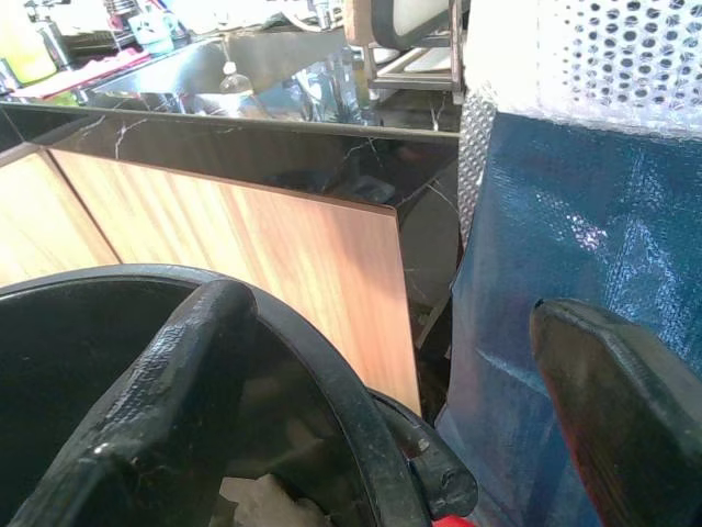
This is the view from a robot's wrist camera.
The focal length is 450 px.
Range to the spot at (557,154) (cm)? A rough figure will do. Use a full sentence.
The camera is separated from the spot at (557,154) by 25 cm.
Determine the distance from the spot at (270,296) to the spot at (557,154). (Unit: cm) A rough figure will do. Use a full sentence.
The 3D distance between the spot at (270,296) and the spot at (557,154) comes to 19 cm.
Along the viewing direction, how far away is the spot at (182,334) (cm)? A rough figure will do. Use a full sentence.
The depth of the spot at (182,334) is 7 cm.
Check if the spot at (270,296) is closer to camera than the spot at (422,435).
No
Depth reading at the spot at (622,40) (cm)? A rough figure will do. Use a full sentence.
The spot at (622,40) sits 19 cm from the camera.
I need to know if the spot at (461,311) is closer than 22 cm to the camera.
No
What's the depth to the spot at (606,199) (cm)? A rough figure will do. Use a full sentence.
The spot at (606,199) has a depth from the camera of 25 cm.
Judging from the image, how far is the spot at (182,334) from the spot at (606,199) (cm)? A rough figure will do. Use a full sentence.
Measured in 3D, the distance from the spot at (182,334) to the spot at (606,199) is 25 cm.
